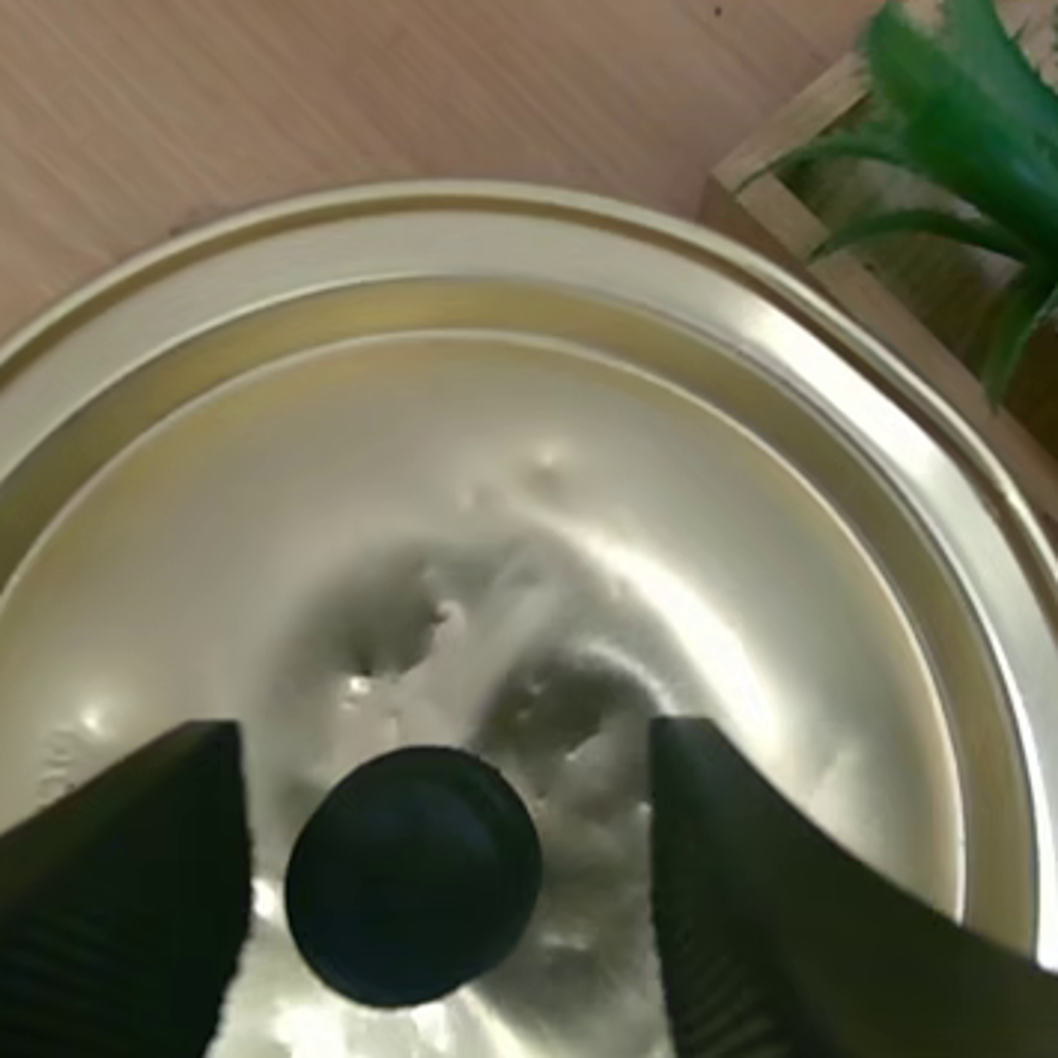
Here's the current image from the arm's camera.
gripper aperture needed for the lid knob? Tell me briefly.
Somewhere near 2.7 centimetres.
